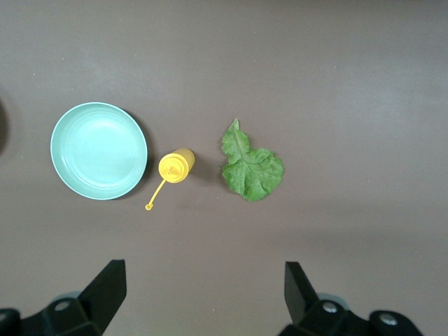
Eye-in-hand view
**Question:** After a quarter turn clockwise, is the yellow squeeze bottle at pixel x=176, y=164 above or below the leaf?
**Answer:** Above

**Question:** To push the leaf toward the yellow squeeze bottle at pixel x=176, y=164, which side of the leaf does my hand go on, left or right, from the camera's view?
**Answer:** Right

